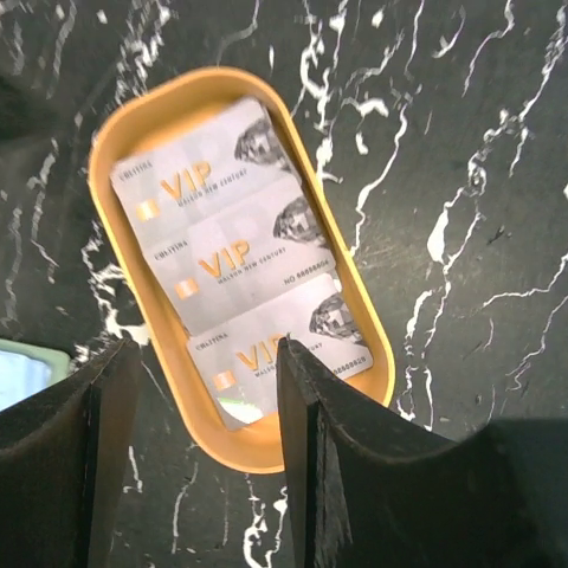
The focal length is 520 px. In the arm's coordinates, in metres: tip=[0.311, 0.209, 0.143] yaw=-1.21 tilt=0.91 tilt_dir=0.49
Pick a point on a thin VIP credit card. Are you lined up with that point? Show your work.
Thin VIP credit card: at (253, 251)
Where the gripper would land, going straight down: (253, 328)
Offset right in the picture ≈ 0.001 m
Offset up in the picture ≈ 0.039 m
Picture right, in the arm's axes = (cos(yaw), sin(yaw)) = (cos(-1.21), sin(-1.21)) = (0.353, -0.936)
Picture up, in the arm's axes = (-sin(yaw), cos(yaw)) = (0.936, 0.353)
Move = offset right × picture right + offset up × picture up = 0.001 × (0.353, -0.936) + 0.039 × (0.936, 0.353) = (0.037, 0.013) m
New position = tip + move = (0.311, 0.209) + (0.037, 0.013) = (0.348, 0.222) m
Length of the move = √(0.037² + 0.013²) = 0.039 m
Lined up (within 0.02 m)? 0.039 ≥ 0.02, so no
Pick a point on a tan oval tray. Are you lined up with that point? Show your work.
Tan oval tray: at (159, 115)
Where the gripper would land, going straight down: (253, 328)
Offset right in the picture ≈ -0.045 m
Offset up in the picture ≈ 0.109 m
Picture right, in the arm's axes = (cos(yaw), sin(yaw)) = (cos(-1.21), sin(-1.21)) = (0.353, -0.936)
Picture up, in the arm's axes = (-sin(yaw), cos(yaw)) = (0.936, 0.353)
Move = offset right × picture right + offset up × picture up = -0.045 × (0.353, -0.936) + 0.109 × (0.936, 0.353) = (0.086, 0.081) m
New position = tip + move = (0.311, 0.209) + (0.086, 0.081) = (0.397, 0.290) m
Length of the move = √(0.086² + 0.081²) = 0.118 m
Lined up (within 0.02 m)? 0.118 ≥ 0.02, so no
